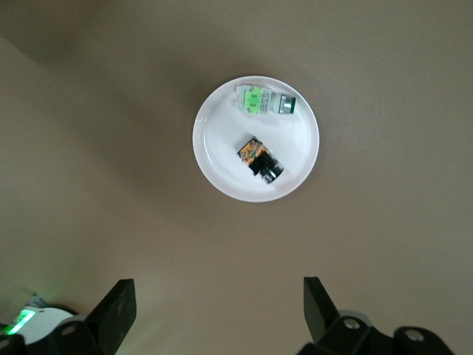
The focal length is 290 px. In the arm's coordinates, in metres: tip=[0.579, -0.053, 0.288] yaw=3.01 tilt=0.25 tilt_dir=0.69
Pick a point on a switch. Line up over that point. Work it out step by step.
Switch: pixel (259, 158)
Going straight down, the gripper lands at: (259, 166)
Error right in the image ≈ -0.001 m
Error up in the image ≈ 0.012 m
Image right, in the arm's axes = (cos(yaw), sin(yaw)) = (cos(3.01), sin(3.01)) = (-0.991, 0.131)
Image up, in the arm's axes = (-sin(yaw), cos(yaw)) = (-0.131, -0.991)
Move = error right × image right + error up × image up = -0.001 × (-0.991, 0.131) + 0.012 × (-0.131, -0.991) = (-0.001, -0.012) m
New position = tip + move = (0.579, -0.053) + (-0.001, -0.012) = (0.578, -0.065) m
Distance to move = √((-0.001)² + (-0.012)²) = 0.012 m
Lined up before moving (within 0.02 m)? 0.012 < 0.02, so yes
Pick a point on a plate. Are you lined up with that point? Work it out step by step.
Plate: pixel (220, 152)
Going straight down, the gripper lands at: (259, 166)
Error right in the image ≈ -0.063 m
Error up in the image ≈ 0.014 m
Image right, in the arm's axes = (cos(yaw), sin(yaw)) = (cos(3.01), sin(3.01)) = (-0.991, 0.131)
Image up, in the arm's axes = (-sin(yaw), cos(yaw)) = (-0.131, -0.991)
Move = error right × image right + error up × image up = -0.063 × (-0.991, 0.131) + 0.014 × (-0.131, -0.991) = (0.061, -0.022) m
New position = tip + move = (0.579, -0.053) + (0.061, -0.022) = (0.640, -0.075) m
Distance to move = √(0.061² + (-0.022)²) = 0.065 m
Lined up (within 0.02 m)? 0.065 ≥ 0.02, so no
